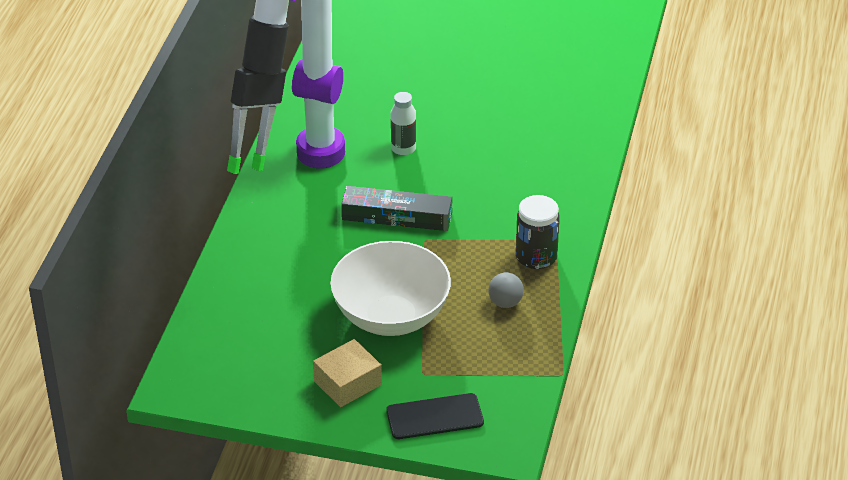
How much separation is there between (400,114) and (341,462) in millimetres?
899

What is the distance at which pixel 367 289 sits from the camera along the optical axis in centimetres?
339.7

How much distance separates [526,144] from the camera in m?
3.69

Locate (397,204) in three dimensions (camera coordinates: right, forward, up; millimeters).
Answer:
(-44, 3514, 59)

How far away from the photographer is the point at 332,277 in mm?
3331

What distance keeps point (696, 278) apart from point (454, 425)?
60.39 inches

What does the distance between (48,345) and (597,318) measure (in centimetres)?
165.2

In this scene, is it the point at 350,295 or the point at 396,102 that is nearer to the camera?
the point at 350,295

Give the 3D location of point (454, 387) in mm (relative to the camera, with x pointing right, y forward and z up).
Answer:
(47, 3253, -228)

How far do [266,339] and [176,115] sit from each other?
1.557 ft

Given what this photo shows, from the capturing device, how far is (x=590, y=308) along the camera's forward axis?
14.868 ft

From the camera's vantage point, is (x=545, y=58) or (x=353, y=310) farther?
(x=545, y=58)

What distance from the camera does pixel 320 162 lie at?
3.63 meters

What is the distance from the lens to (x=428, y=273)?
338.7 cm

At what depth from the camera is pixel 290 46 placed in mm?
4250

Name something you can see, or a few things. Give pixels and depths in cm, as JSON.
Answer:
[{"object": "ball", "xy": [506, 290], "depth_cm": 334.3}, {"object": "bowl", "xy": [390, 287], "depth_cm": 340.6}]

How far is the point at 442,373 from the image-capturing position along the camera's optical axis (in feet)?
10.74

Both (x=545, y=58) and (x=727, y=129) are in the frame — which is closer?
(x=545, y=58)
